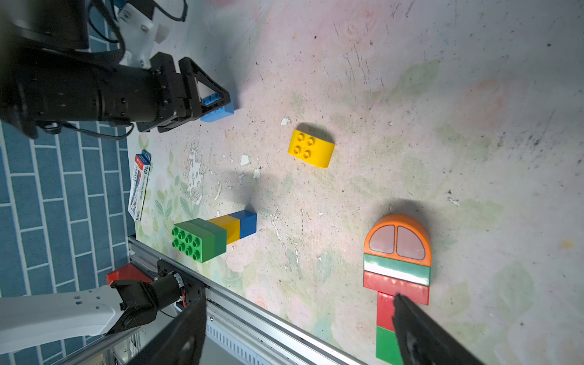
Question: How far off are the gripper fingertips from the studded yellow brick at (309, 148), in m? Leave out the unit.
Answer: 0.197

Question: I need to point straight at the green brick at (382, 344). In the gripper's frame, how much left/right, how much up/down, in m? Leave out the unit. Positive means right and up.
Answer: (0.095, -0.156)

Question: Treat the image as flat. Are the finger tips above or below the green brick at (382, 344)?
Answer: above

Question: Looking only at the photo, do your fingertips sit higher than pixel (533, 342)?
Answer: yes

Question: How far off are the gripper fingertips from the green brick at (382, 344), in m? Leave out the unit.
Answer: 0.196

